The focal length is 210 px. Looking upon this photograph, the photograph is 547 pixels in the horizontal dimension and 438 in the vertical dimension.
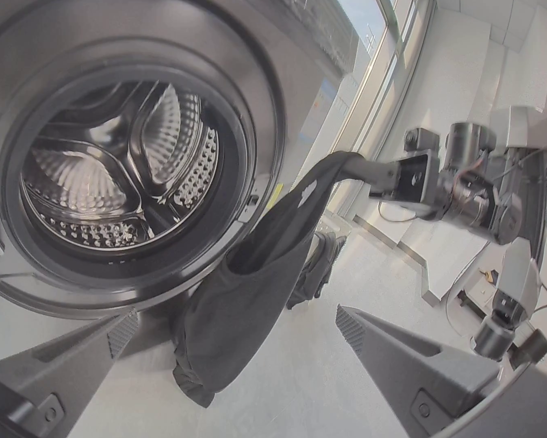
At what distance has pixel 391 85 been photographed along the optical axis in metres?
1.72

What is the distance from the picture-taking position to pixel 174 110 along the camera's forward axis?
45.3 cm

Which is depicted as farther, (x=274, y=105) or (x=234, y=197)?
(x=234, y=197)

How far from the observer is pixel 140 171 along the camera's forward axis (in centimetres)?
46.1

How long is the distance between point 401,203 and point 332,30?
0.889 ft

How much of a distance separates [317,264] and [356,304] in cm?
61.4

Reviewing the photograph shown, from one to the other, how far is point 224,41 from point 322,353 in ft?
3.03

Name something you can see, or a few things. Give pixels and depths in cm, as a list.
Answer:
- garment (233, 290): 22.9 cm

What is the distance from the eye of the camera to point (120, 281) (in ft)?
0.86

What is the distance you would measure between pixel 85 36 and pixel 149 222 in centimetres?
47.6

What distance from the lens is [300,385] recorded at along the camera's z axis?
580 mm

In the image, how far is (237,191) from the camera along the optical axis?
33.5cm

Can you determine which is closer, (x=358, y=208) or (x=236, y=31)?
(x=236, y=31)

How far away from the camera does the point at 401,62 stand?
162.4 centimetres

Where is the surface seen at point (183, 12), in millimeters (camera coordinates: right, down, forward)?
(-72, -189, 127)

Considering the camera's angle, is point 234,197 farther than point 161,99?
No

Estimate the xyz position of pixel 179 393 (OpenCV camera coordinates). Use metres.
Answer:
(-0.209, 0.441, 0.403)

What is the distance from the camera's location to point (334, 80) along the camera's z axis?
13.08 inches
